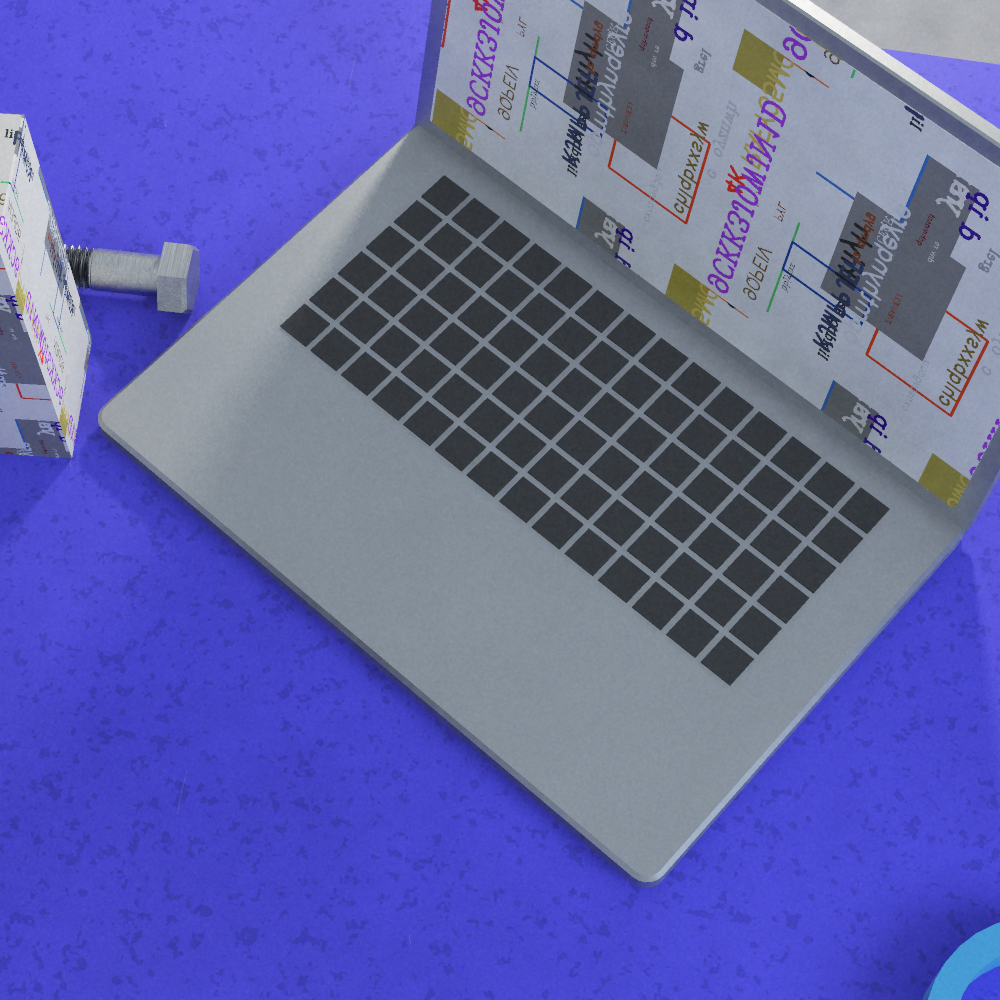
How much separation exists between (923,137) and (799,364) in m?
0.155

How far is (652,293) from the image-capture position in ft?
3.354

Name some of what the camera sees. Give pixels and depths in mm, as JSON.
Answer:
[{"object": "laptop", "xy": [613, 392], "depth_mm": 1003}]

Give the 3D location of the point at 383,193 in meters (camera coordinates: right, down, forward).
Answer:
(-0.055, -0.144, 1.049)

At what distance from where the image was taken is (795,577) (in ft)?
3.156

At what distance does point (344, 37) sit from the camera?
110.5 cm

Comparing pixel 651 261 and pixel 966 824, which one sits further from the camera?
pixel 651 261

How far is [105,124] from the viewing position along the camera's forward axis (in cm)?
108.0

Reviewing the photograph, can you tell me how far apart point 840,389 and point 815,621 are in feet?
0.336

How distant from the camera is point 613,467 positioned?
985 millimetres

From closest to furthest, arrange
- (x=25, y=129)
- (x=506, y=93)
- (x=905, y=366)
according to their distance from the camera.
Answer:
(x=25, y=129)
(x=905, y=366)
(x=506, y=93)

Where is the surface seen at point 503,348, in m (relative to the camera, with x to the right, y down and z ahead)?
(0.002, -0.069, 1.011)

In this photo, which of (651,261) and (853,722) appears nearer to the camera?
(853,722)

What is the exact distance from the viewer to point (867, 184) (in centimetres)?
88.6

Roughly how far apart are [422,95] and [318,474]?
0.196 meters

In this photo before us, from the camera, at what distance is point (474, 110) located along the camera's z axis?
103.0 cm

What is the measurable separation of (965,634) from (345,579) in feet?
0.881

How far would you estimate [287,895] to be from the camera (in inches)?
35.85
